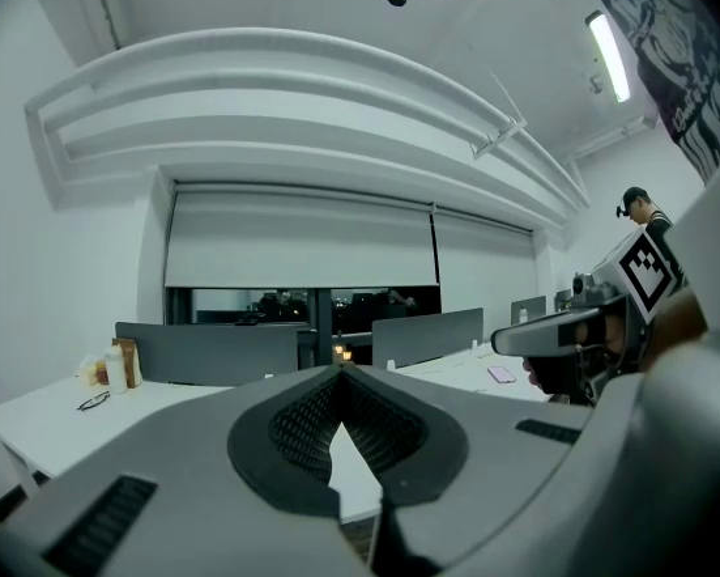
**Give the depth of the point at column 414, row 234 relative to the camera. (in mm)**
1333 millimeters

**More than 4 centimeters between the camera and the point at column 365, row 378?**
yes

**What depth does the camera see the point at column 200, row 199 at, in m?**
0.833 meters

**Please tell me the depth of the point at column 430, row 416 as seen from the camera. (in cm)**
6.3 centimeters

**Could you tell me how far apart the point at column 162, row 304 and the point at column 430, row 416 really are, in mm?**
1280 millimeters

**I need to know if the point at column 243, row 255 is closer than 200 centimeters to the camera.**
yes

